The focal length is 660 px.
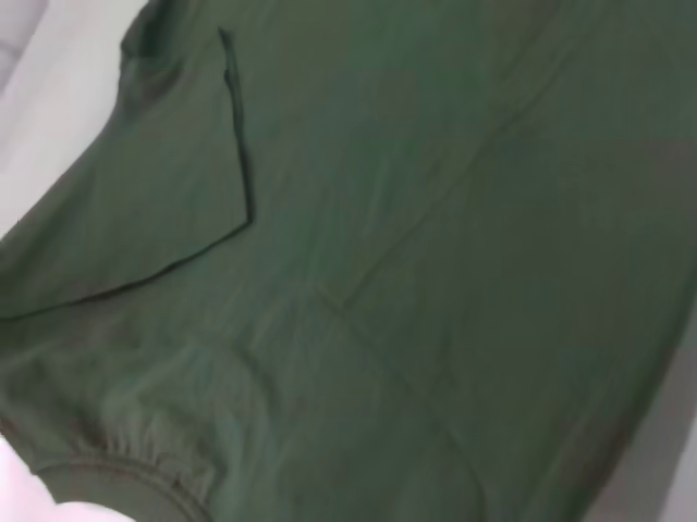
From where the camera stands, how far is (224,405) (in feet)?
1.10

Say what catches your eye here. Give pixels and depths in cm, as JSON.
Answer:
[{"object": "shirt", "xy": [437, 273], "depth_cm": 28.9}]

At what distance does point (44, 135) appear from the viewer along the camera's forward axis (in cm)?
66.4

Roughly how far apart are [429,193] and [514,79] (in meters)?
0.06

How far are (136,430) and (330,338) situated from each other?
136 millimetres

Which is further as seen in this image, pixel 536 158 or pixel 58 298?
pixel 58 298

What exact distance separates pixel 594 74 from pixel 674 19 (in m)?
0.04

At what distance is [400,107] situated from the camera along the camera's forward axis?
0.34 metres

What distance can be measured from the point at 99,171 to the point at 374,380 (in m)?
0.34

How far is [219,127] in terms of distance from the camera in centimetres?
45.2

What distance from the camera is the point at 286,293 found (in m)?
0.34

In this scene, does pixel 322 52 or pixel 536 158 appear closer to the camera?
pixel 536 158

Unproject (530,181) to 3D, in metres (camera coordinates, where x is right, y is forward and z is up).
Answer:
(0.074, 0.278, 0.034)

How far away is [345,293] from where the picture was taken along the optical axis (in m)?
0.32

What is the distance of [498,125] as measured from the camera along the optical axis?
29.9cm

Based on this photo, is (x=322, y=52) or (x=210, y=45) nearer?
(x=322, y=52)

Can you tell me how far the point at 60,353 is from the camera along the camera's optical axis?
0.45 meters

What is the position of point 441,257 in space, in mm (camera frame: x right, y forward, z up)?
(38, 291, 2)
